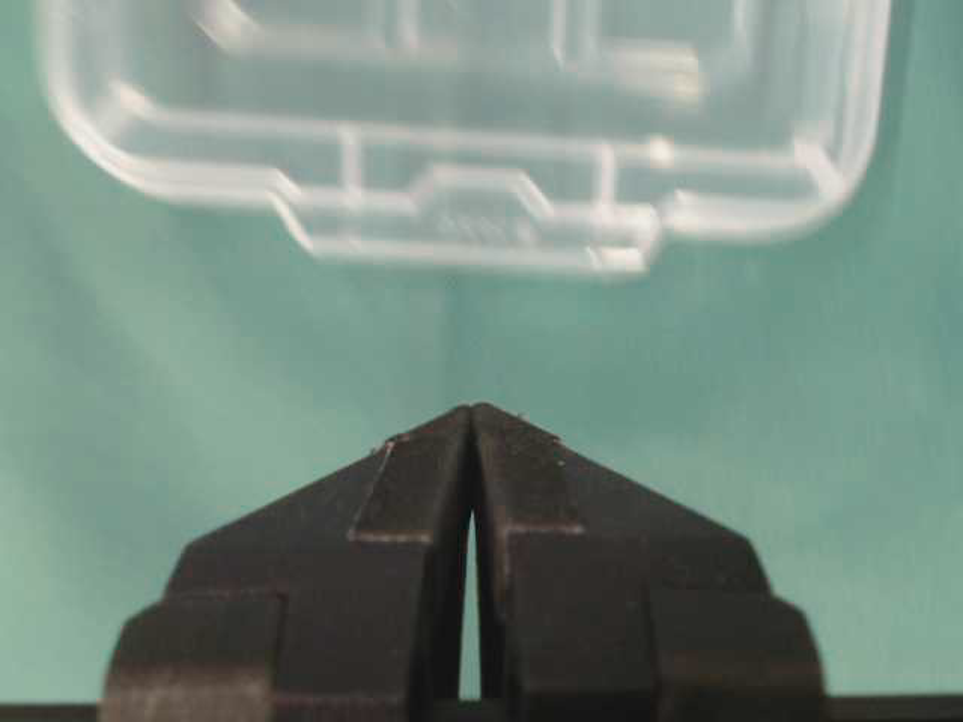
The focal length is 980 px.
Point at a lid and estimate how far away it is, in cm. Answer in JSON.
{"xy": [543, 134], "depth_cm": 25.0}
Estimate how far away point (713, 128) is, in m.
0.25
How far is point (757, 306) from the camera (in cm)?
26.5
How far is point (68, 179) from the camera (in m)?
0.24
